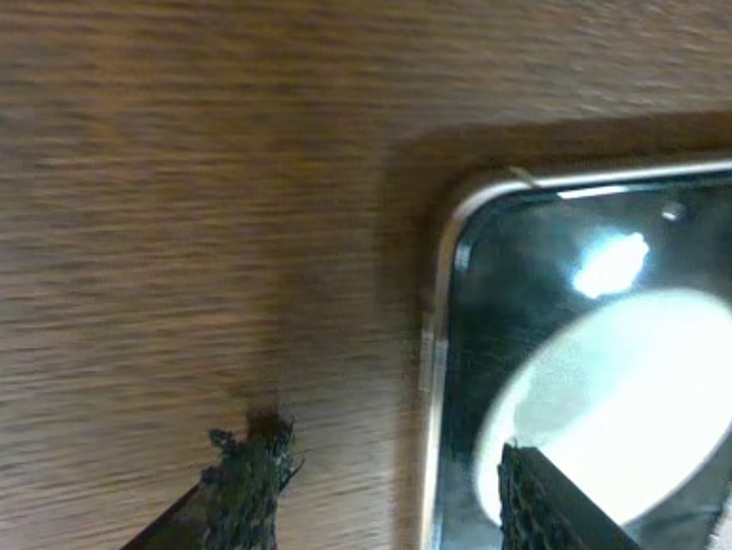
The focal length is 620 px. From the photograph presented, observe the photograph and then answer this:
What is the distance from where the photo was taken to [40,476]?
0.09 meters

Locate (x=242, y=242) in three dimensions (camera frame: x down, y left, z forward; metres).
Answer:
(-0.004, 0.016, 0.083)

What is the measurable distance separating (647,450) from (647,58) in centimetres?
6.9

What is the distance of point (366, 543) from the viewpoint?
11.6cm

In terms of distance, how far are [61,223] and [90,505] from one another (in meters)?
0.04

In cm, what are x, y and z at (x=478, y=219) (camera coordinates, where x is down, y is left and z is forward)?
(-0.7, -1.5, 8.0)

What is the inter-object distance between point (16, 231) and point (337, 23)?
0.04m

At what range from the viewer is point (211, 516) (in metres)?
0.07

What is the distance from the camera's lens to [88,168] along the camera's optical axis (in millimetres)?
74

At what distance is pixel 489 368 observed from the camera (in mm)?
92

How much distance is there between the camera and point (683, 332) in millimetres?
98

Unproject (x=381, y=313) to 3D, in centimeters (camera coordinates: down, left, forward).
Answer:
(0.6, -0.2, 9.4)

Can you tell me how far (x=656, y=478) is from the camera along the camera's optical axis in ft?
0.38

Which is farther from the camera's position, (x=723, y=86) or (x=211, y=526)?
(x=723, y=86)

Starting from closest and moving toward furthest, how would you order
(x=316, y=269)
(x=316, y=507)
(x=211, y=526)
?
(x=211, y=526), (x=316, y=269), (x=316, y=507)

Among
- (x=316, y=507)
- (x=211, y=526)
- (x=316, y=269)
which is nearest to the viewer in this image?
(x=211, y=526)

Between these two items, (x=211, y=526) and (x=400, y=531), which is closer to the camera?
(x=211, y=526)

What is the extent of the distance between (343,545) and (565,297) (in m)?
0.06

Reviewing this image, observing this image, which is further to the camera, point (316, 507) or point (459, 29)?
point (316, 507)

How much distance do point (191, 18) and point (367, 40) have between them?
0.02 metres

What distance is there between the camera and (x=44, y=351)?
82 millimetres

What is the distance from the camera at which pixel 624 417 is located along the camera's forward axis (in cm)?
10.5

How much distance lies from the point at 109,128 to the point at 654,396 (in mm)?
93
